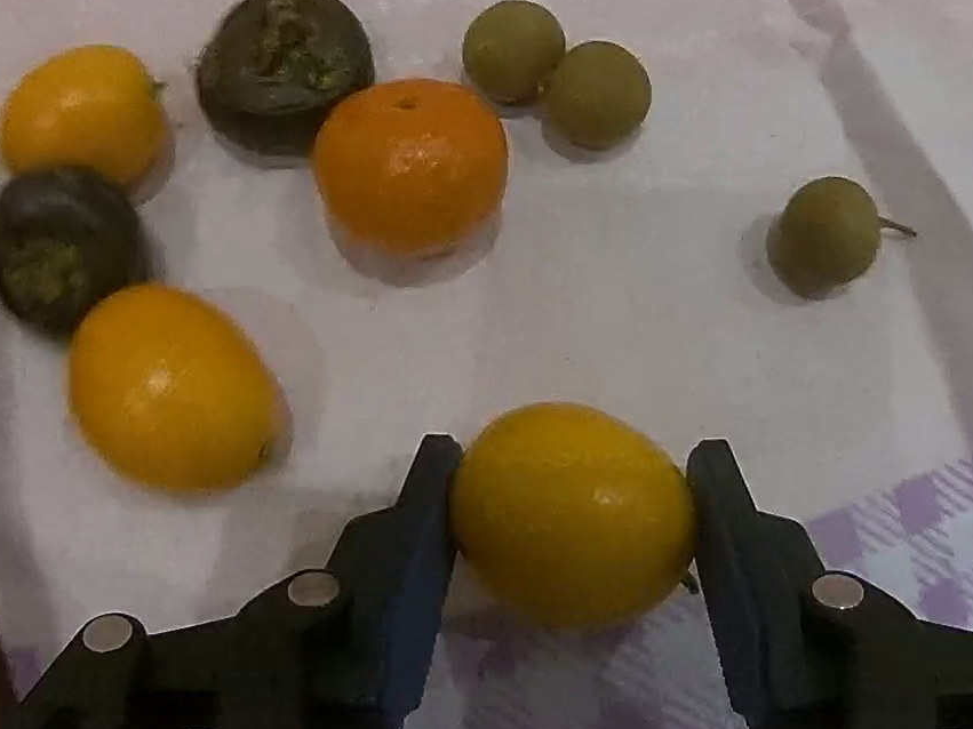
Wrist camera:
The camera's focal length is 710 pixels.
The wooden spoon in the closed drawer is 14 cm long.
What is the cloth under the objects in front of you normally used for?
Covering and protecting a surface.
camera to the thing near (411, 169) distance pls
5 in.
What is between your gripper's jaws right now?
My gripper is holding a yellow, oval fruit.
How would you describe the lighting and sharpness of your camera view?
Dim lighting, slightly soft and grainy.
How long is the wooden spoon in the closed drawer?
The wooden spoon in the closed drawer is 14 cm long.
